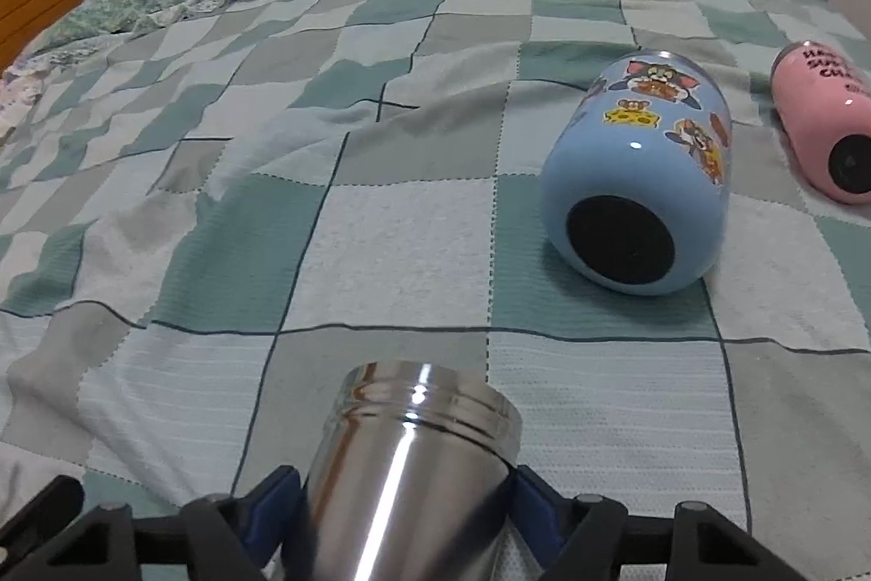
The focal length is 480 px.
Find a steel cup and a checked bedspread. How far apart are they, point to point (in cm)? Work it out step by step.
Steel cup: pixel (404, 497), depth ≈ 11.1 cm
Checked bedspread: pixel (378, 232), depth ≈ 24.9 cm
Offset across the image ≈ 10.1 cm
Depth offset = 24.9 - 11.1 = 13.8 cm
Distance = √(offset across the image² + depth offset²) = √(10.1² + 13.8²) = 17.1 cm
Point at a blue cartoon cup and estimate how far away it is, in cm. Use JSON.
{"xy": [637, 174], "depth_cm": 14.8}
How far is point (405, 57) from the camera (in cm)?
36.9
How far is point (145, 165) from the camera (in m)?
0.37
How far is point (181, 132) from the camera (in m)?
0.38
